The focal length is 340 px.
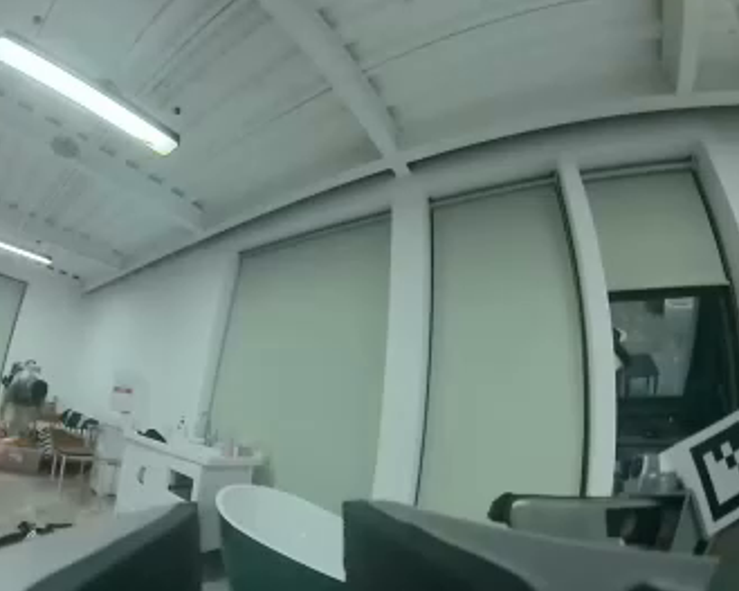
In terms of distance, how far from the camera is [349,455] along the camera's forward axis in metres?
1.950

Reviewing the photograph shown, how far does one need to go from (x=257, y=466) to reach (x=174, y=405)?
1184 mm

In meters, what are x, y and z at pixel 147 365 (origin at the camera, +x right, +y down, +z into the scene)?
(-2.353, 0.720, 3.037)

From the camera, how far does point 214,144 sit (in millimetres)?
2260

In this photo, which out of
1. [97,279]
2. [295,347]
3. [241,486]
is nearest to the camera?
[241,486]

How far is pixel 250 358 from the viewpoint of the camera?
260.2 cm

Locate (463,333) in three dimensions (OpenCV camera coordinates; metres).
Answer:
(0.538, 0.209, 1.955)

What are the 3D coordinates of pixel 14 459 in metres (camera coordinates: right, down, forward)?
(-3.555, 1.647, 1.980)

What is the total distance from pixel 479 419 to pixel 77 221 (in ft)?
14.520

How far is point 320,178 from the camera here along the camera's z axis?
95.91 inches

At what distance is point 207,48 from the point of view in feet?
5.107

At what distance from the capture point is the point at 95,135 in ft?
6.443

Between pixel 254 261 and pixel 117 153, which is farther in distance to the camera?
pixel 254 261

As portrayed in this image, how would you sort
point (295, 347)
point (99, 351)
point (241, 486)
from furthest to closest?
1. point (99, 351)
2. point (295, 347)
3. point (241, 486)

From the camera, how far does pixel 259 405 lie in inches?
93.63

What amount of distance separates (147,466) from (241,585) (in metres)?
1.271

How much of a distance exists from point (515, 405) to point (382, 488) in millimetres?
809

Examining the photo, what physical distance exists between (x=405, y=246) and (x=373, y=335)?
602 mm

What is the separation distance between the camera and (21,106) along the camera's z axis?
1.514m

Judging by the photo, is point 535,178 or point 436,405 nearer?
point 436,405

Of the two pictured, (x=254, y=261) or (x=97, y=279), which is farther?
(x=97, y=279)

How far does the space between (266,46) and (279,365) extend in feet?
6.881

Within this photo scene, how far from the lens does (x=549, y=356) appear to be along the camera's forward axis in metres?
1.716
